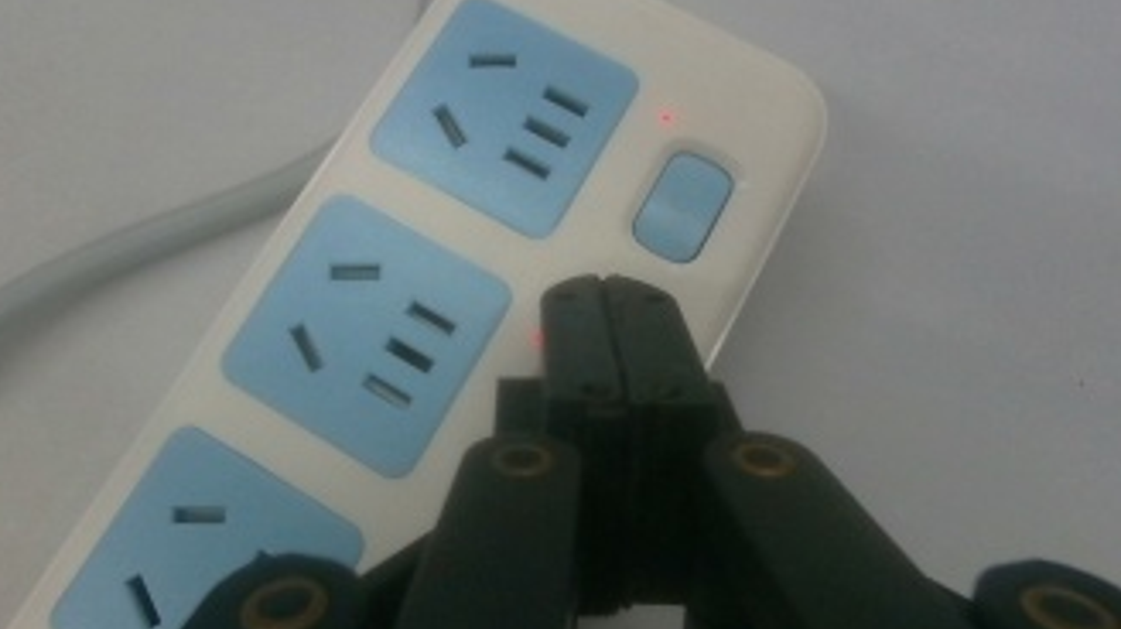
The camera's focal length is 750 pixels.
In the actual world, the power strip at (322, 217) is how far from the small red light at (664, 117)? Measure in cm. Number only.
5.7
I'd like to know the width of the blue rocker switch. Measure in cm. Number only.
1.1
What is the maximum extent of the blue rocker switch? Measure in cm. Number only.
1.8
